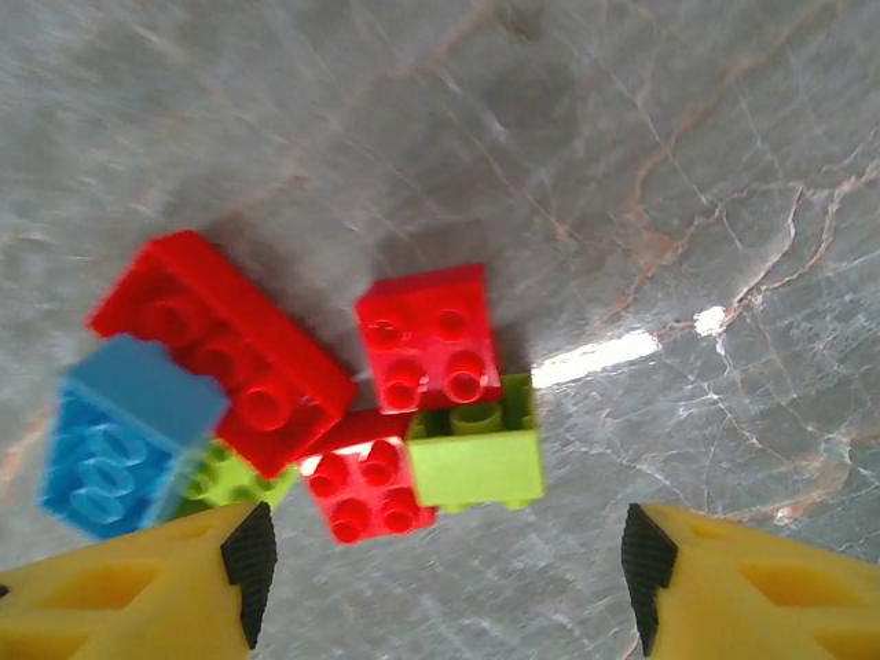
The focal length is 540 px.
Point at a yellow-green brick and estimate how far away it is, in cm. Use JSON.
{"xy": [475, 454], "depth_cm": 12.7}
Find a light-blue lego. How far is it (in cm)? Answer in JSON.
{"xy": [135, 420], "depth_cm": 11.9}
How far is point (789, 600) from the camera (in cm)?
7.0
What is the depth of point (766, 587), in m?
0.070
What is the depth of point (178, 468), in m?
0.127
